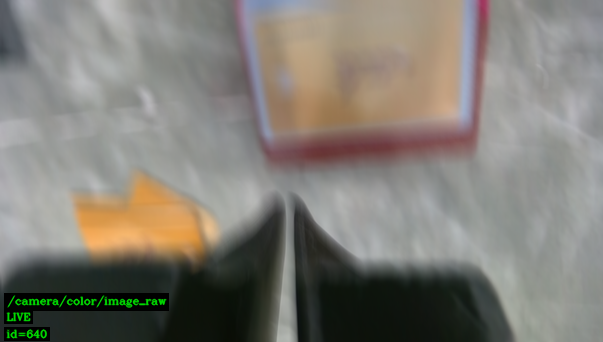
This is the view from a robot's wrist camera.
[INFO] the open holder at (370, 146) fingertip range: 5.0 cm
